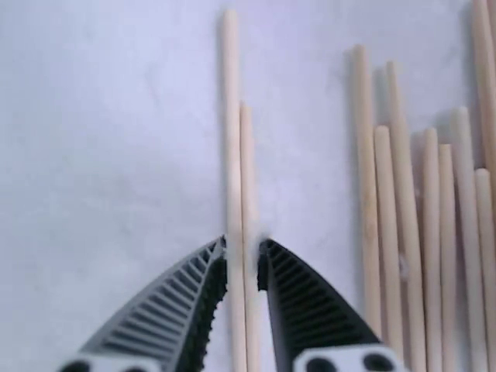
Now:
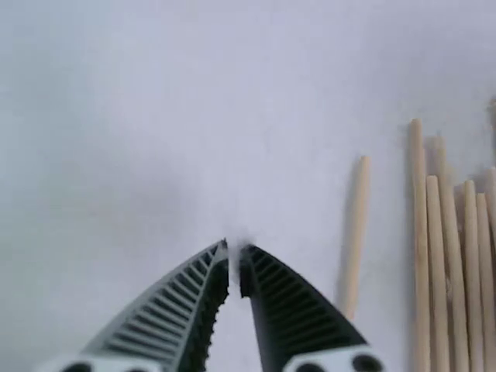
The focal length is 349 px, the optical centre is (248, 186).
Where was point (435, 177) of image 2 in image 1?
[385, 128]
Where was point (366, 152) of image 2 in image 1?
[292, 99]
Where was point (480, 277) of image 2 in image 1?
[442, 251]
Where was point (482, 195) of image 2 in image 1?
[446, 147]
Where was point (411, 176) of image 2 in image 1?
[353, 128]
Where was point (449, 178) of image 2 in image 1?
[404, 127]
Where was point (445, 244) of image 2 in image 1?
[397, 214]
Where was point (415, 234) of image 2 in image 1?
[359, 206]
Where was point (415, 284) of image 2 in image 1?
[359, 267]
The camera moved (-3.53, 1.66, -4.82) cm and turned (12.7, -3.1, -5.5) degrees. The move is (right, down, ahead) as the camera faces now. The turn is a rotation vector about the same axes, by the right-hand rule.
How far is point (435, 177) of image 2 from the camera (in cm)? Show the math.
Same point in image 1: (385, 128)
Lens distortion: small
With the camera's turn undone = (385, 128) rotated by (-12.7, 3.1, 5.5) degrees = (407, 220)
Parallax in y = 220 - 177 = 43 px
Pixels from centre = 220 - 186 = 34 px
Depth = (focal length * move down - pixels from centre * move ahead) / parallax = (349 * 1.66 - 34 * (-4.82)) / 43 = (579.34 - (-163.88)) / 43 = 743.22 / 43 = 17.3 cm
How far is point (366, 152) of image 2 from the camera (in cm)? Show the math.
Same point in image 1: (292, 99)
Lens distortion: small
With the camera's turn undone = (292, 99) rotated by (-12.7, 3.1, 5.5) degrees = (314, 183)
Parallax in x = 314 - 366 = -52 px
Pixels from centre = 314 - 248 = 66 px
Depth = (focal length * move right - pixels from centre * move ahead) / parallax = (349 * (-3.53) - 66 * (-4.82)) / (-52) = (-1231.97 - (-318.12)) / (-52) = -913.85 / (-52) = 17.6 cm
